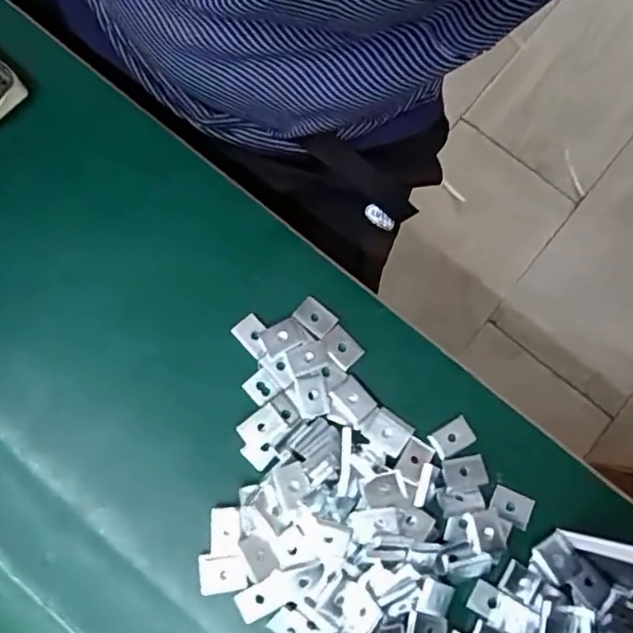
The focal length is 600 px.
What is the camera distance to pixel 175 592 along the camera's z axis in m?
0.39

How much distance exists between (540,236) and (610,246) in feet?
0.42

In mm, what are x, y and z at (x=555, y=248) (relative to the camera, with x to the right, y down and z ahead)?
(466, -133, 1164)

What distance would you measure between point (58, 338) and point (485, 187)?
969mm

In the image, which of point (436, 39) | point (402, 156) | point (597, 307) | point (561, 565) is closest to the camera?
point (436, 39)

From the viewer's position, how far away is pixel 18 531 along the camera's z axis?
38.7 centimetres

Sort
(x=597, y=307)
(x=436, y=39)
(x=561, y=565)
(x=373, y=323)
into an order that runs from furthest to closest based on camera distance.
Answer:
(x=597, y=307), (x=373, y=323), (x=561, y=565), (x=436, y=39)

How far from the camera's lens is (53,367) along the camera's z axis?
43.7 cm

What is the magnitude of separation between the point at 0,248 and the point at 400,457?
34.4 centimetres

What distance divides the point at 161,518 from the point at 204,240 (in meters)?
0.22

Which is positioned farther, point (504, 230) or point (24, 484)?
point (504, 230)

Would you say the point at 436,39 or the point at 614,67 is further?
the point at 614,67

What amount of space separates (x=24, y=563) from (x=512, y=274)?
997 millimetres

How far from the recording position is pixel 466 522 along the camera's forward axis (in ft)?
1.31

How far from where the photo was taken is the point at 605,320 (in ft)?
3.67

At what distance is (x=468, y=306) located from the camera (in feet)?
3.84

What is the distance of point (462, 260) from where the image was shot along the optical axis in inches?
46.90

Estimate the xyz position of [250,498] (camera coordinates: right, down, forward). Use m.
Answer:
(-0.042, 0.118, 0.385)

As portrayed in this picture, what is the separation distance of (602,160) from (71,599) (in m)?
1.19

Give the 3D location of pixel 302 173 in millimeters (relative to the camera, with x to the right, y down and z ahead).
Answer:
(-13, -135, 564)

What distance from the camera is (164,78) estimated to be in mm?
523

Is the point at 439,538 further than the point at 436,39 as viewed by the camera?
Yes

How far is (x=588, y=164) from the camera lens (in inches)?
46.87
